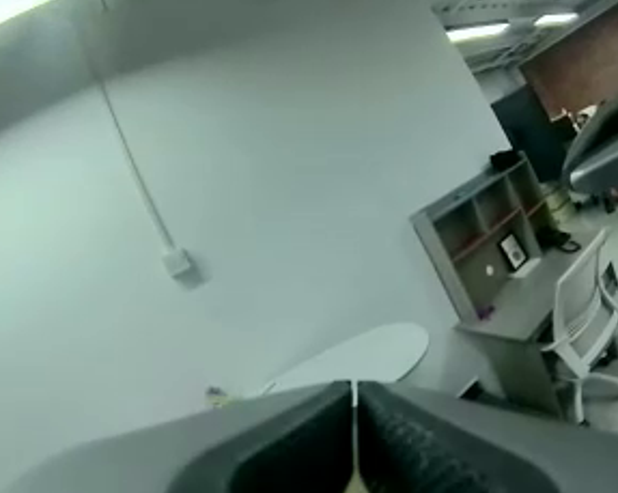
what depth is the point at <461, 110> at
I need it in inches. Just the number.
65.2
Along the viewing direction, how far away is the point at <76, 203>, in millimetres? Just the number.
1121
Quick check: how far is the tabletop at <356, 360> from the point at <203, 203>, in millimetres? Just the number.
808
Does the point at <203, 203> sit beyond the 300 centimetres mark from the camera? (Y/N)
N
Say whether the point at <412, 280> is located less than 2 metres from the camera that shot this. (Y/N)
Y
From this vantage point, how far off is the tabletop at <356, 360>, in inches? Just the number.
40.6
